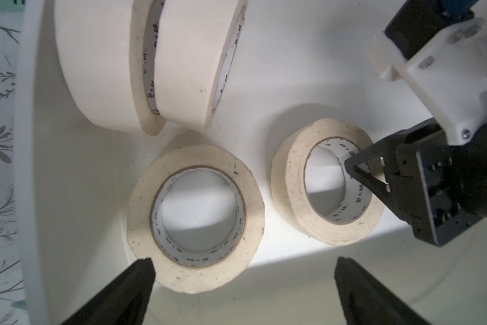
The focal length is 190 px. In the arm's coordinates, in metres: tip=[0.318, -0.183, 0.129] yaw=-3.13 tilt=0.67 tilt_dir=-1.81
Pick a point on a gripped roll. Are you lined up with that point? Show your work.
Gripped roll: at (325, 180)
Spot straight below the gripper: (221, 229)
Offset right in the picture: about 0.123 m
Offset up in the picture: about 0.049 m
Picture right, in the arm's axes = (cos(yaw), sin(yaw)) = (cos(-3.13), sin(-3.13)) = (-1.000, -0.012)
Picture up, in the arm's axes = (-sin(yaw), cos(yaw)) = (0.012, -1.000)
Move = offset right * picture right + offset up * picture up = 0.123 * (-1.000, -0.012) + 0.049 * (0.012, -1.000) = (-0.122, -0.050) m
Target = tip + move = (0.318, -0.183) + (-0.122, -0.050) = (0.196, -0.233) m
Distance to move = sqrt((-0.122)^2 + (-0.050)^2) = 0.132 m
Lined up (within 0.02 m)? 0.132 >= 0.02, so no
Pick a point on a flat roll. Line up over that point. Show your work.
Flat roll: at (196, 219)
Spot straight below the gripper: (221, 229)
Offset right in the picture: about -0.026 m
Offset up in the picture: about 0.009 m
Picture right, in the arm's axes = (cos(yaw), sin(yaw)) = (cos(-3.13), sin(-3.13)) = (-1.000, -0.012)
Picture up, in the arm's axes = (-sin(yaw), cos(yaw)) = (0.012, -1.000)
Move = offset right * picture right + offset up * picture up = -0.026 * (-1.000, -0.012) + 0.009 * (0.012, -1.000) = (0.026, -0.009) m
Target = tip + move = (0.318, -0.183) + (0.026, -0.009) = (0.344, -0.192) m
Distance to move = sqrt(0.026^2 + (-0.009)^2) = 0.028 m
Already lined up (within 0.02 m)? 0.028 >= 0.02, so no
